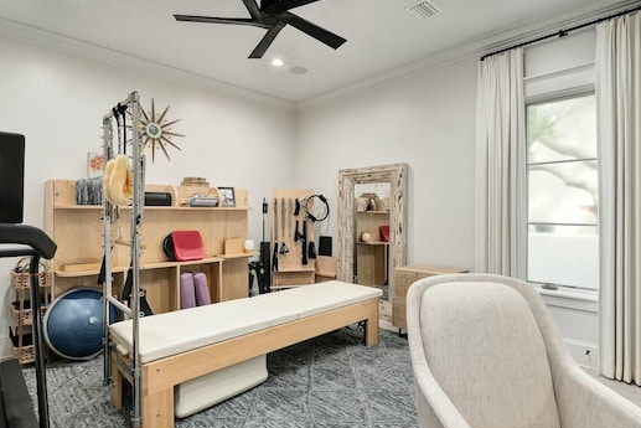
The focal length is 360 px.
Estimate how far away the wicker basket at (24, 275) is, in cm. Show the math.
Edges: (10, 273), (51, 273)
Actual span ≈ 36.0 cm
Span in pixels = 51 - 10 = 41 px
Depth = focal length * actual span / span in pixels = 360 * 36.0 / 41 = 316.1 cm
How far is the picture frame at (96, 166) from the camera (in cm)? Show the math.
Edges: (95, 152), (95, 177)
Actual span ≈ 26.2 cm
Span in pixels = 177 - 152 = 25 px
Depth = focal length * actual span / span in pixels = 360 * 26.2 / 25 = 377.3 cm
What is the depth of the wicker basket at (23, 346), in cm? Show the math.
Edges: (9, 329), (33, 362)
Actual span ≈ 34.2 cm
Span in pixels = sqrt((33 - 9)^2 + (362 - 329)^2) = 41 px
Depth = focal length * actual span / span in pixels = 360 * 34.2 / 41 = 300.3 cm
